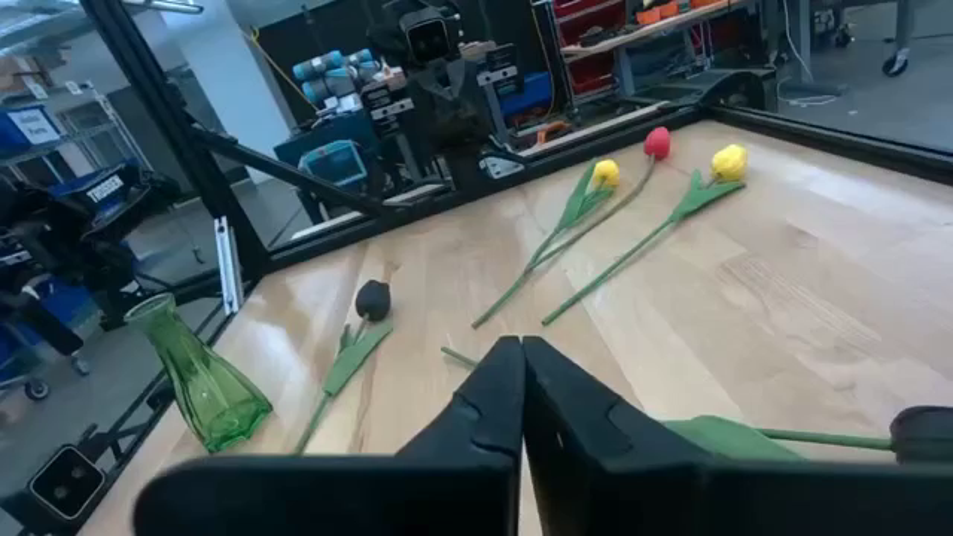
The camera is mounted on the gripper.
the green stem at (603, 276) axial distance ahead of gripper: 30.7 cm.
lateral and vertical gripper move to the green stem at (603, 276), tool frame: 10.1 cm to the right, 10.0 cm down.
